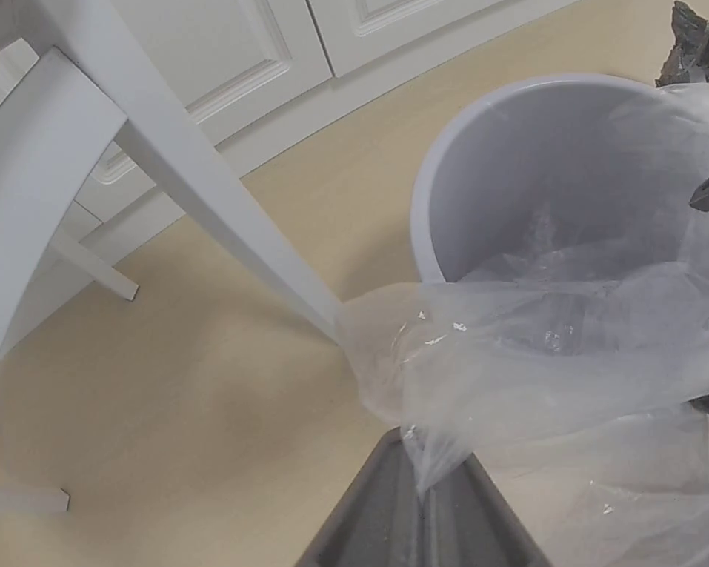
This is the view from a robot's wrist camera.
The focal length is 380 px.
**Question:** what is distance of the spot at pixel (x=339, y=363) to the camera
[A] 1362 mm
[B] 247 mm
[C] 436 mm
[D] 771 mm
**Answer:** C

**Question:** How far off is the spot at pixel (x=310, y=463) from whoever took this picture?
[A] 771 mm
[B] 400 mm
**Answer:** B

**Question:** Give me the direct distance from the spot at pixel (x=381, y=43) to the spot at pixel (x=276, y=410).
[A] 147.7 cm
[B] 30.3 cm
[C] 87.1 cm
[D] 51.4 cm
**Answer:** D

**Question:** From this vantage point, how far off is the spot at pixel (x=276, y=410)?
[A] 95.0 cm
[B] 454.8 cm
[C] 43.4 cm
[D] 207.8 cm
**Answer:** C

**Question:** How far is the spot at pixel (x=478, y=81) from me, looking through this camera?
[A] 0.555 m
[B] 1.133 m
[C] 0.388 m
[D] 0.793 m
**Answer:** A

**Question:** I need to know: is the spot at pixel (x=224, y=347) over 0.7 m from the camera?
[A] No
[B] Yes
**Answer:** A

